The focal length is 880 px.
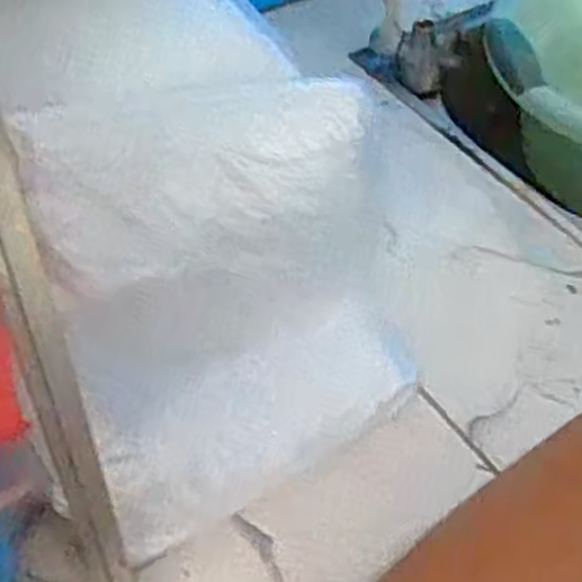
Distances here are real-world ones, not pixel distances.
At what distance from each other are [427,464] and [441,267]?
0.525 feet

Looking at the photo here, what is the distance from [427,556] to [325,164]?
0.800 ft

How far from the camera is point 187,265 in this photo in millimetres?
488

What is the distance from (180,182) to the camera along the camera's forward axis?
48.2 cm

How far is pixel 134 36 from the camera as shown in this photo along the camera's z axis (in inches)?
20.55

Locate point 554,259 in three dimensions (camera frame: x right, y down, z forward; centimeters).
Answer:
(20.0, -2.4, 65.4)

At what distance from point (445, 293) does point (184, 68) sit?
244 mm

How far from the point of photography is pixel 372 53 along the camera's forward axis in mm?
811

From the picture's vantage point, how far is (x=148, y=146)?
18.88 inches

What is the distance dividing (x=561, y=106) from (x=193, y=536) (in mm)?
474

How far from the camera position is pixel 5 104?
0.453 m

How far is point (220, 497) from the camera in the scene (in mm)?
510

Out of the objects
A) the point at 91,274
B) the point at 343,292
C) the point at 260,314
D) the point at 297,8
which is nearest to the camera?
the point at 91,274

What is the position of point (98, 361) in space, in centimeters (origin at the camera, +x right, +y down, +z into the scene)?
(-10.1, 3.7, 47.7)

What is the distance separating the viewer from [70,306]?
18.31 inches

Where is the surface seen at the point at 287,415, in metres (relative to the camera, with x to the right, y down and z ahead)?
(-0.001, 0.073, 0.526)

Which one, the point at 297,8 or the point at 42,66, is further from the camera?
the point at 297,8

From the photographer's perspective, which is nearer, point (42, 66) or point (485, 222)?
point (42, 66)

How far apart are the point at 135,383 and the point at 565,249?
0.352m

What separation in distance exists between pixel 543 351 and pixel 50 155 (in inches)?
13.73

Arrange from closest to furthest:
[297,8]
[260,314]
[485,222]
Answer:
1. [260,314]
2. [485,222]
3. [297,8]

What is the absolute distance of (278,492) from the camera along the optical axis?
0.521 meters

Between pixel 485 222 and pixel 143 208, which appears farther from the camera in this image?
pixel 485 222
